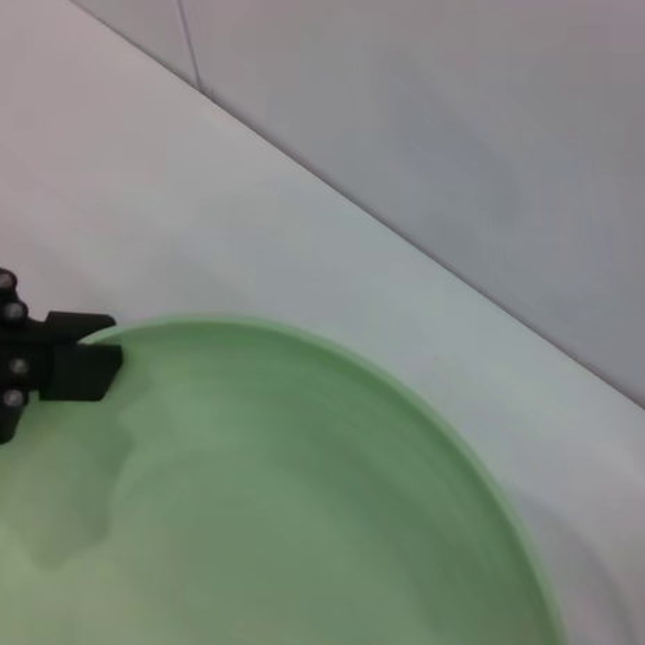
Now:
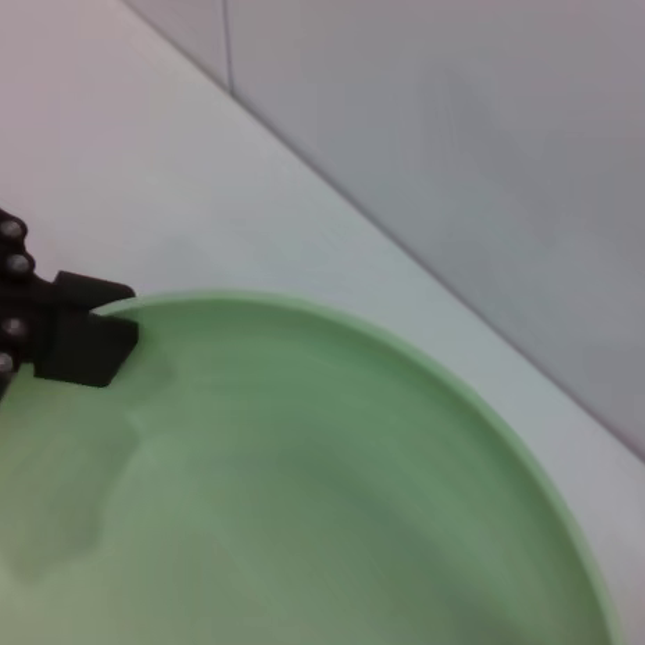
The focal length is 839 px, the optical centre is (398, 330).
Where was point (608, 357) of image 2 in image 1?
[579, 303]
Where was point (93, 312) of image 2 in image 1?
[81, 341]
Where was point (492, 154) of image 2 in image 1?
[447, 126]
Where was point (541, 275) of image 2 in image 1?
[508, 234]
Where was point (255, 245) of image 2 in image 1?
[239, 235]
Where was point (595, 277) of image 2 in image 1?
[556, 230]
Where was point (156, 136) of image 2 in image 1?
[133, 141]
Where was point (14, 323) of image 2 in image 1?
[18, 363]
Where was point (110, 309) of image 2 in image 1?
[95, 337]
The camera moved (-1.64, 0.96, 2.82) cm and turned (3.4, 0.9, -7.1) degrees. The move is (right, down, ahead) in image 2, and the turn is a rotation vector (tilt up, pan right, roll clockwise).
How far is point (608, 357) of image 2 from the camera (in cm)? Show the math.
In image 1: (579, 303)
Lens distortion: small
Without the rotation = (579, 303) rotated by (-3.4, -0.9, 7.1) degrees = (564, 374)
Shift in x = 564 - 608 = -44 px
Pixels from centre = 564 - 398 = 166 px
Depth = (focal length × move right - pixels from centre × move ahead) / shift = (839 × (-1.64) - 166 × 2.82) / (-44) = (-1375.96 - 468.12) / (-44) = -1844.08 / (-44) = 41.9 cm
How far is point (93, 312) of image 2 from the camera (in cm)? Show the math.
In image 1: (81, 341)
Lens distortion: small
Without the rotation = (81, 341) rotated by (-3.4, -0.9, 7.1) degrees = (63, 351)
Shift in y = 351 - 312 = 39 px
Pixels from centre = 351 - 330 = 21 px
Depth = (focal length × move down - pixels from centre × move ahead) / shift = (839 × 0.96 - 21 × 2.82) / 39 = (805.44 - 59.22) / 39 = 746.22 / 39 = 19.1 cm
